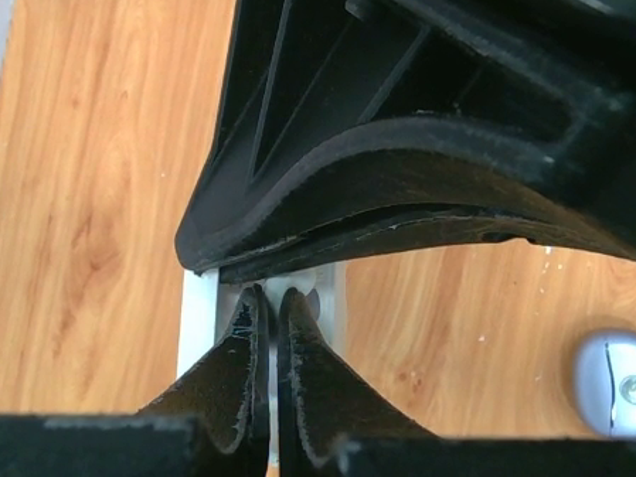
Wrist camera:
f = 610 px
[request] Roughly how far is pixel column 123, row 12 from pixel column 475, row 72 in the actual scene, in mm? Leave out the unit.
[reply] 491
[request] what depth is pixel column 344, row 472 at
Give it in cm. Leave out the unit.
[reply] 3.8
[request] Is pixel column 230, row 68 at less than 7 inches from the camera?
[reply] yes
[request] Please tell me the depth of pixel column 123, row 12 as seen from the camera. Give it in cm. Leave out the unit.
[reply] 50.0
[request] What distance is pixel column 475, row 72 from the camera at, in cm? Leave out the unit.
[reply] 7.7
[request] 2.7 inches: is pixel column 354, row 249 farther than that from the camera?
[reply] yes
